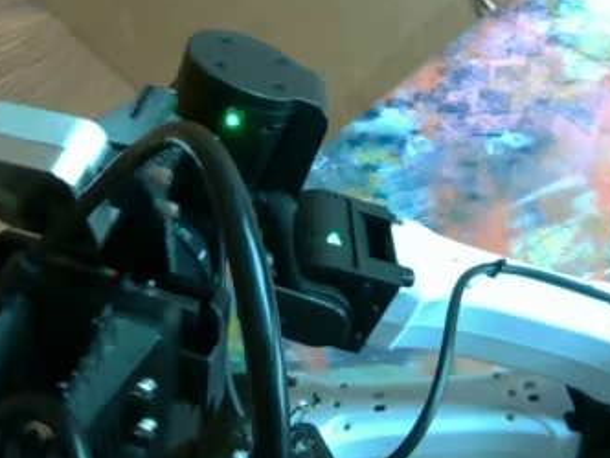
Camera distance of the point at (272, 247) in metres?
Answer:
0.285 meters.
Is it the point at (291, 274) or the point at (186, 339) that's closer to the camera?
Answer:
The point at (186, 339).
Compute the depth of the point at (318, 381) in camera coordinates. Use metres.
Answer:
0.433 meters.
